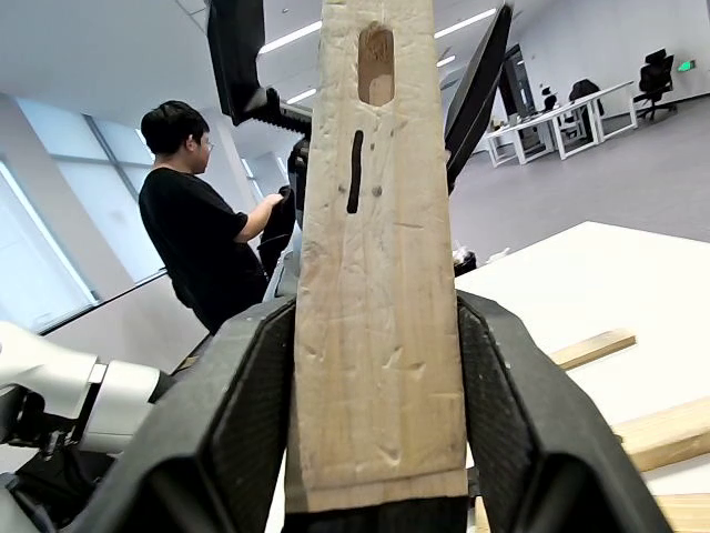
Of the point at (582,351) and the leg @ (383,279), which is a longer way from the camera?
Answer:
The point at (582,351)
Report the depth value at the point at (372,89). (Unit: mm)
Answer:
100mm
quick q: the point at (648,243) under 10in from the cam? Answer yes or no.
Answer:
No
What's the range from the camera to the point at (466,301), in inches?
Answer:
3.0in
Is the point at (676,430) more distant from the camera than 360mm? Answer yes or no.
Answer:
No
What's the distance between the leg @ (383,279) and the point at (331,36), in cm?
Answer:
7.2cm
